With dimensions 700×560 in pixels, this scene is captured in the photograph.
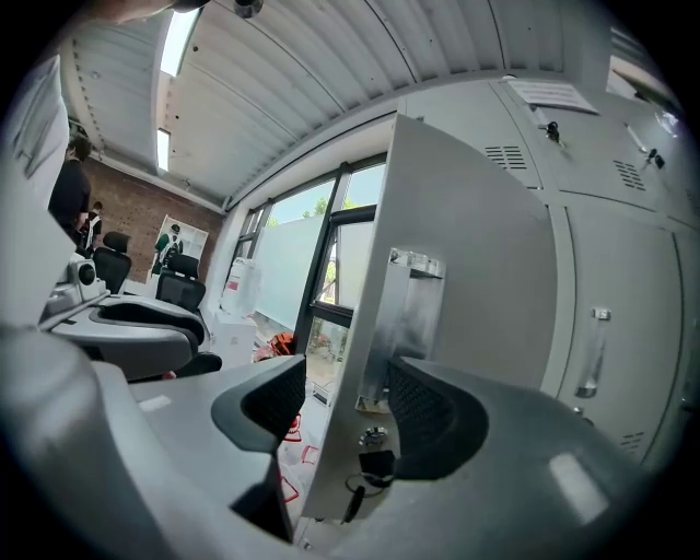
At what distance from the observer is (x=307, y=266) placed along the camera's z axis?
161.7 centimetres

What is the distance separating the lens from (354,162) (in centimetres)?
153.1

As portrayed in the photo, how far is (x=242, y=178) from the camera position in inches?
99.74

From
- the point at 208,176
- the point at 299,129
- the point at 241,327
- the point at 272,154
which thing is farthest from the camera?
the point at 208,176

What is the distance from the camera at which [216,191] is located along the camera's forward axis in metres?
3.068

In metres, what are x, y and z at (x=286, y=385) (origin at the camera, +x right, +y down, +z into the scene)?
(-0.031, 0.056, 0.073)

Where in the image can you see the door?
(458,252)

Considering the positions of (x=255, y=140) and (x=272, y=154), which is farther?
(x=272, y=154)

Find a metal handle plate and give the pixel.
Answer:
(410, 317)

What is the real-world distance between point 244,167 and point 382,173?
2.366 m

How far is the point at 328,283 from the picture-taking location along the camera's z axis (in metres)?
1.476

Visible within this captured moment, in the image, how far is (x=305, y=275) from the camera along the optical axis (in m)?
1.613

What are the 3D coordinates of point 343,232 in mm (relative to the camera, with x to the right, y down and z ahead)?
(-28, -409, 1488)

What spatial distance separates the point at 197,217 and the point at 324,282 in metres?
3.953

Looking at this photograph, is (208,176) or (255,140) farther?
(208,176)

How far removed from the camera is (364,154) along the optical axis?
140.5 centimetres

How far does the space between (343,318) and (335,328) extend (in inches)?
11.90

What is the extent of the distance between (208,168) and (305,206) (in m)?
2.364

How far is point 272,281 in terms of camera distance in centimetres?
197.4

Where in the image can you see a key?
(365,470)
